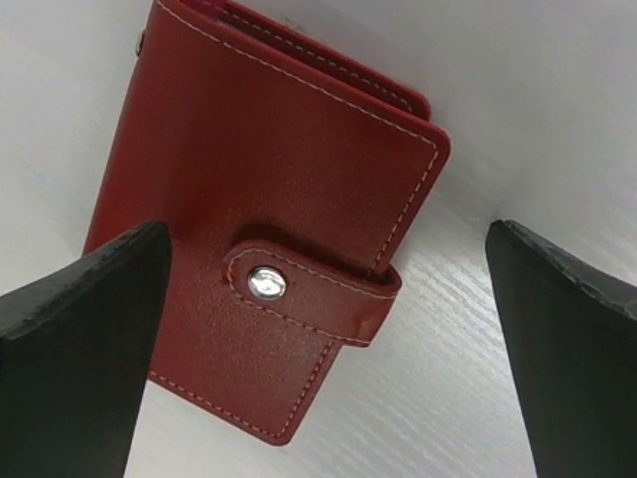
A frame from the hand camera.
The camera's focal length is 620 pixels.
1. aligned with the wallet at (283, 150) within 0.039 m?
Yes
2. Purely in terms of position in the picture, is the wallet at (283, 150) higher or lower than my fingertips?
Higher
